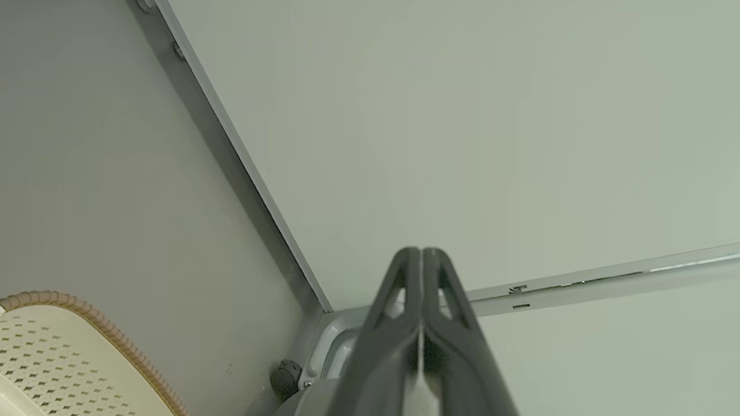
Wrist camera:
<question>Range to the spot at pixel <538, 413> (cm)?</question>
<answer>101.9 centimeters</answer>
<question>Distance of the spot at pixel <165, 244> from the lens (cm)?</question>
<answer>69.0 centimeters</answer>
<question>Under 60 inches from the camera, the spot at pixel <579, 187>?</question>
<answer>yes</answer>
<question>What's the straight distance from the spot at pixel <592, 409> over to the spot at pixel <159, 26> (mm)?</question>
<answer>1193 millimeters</answer>
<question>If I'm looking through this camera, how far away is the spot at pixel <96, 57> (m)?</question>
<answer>0.655 meters</answer>
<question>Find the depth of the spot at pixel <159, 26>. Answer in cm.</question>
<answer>78.6 centimeters</answer>
